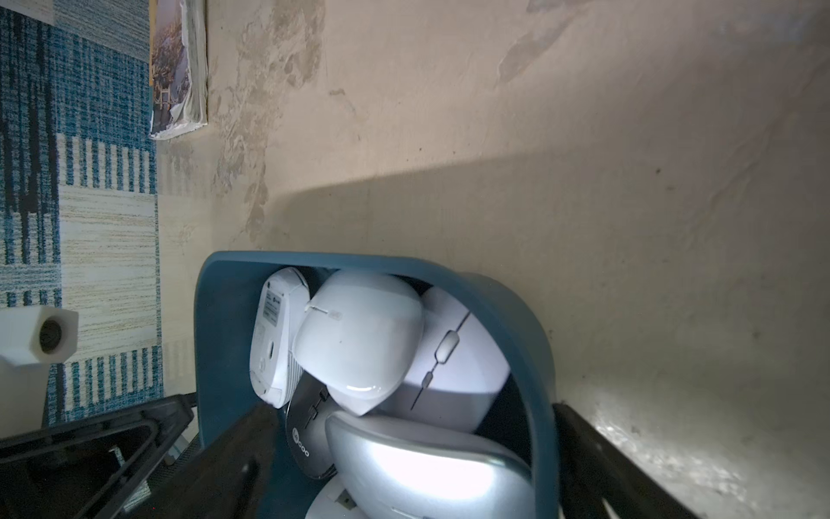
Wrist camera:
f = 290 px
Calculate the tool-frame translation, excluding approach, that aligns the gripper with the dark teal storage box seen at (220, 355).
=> Left 14.5 centimeters and down 7.3 centimeters.
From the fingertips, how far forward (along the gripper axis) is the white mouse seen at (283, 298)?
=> About 10.4 centimeters.
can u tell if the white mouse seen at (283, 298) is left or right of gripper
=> Left.
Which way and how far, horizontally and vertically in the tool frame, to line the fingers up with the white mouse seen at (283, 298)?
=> Left 8.8 centimeters and down 2.5 centimeters.
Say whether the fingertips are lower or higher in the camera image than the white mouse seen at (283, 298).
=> Lower.
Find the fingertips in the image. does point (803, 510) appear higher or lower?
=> Lower.
